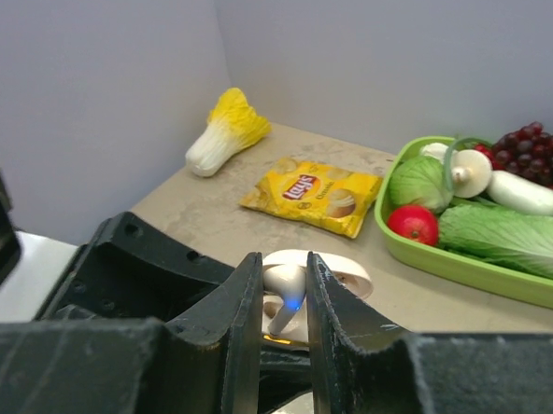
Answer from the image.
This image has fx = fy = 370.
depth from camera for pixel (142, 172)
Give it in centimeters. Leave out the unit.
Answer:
80.1
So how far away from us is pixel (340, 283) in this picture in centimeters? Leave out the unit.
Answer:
10.6
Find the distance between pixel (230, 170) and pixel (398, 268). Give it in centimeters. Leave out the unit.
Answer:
41.8
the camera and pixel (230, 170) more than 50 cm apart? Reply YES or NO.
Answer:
YES
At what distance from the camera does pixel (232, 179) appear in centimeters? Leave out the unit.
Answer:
78.5
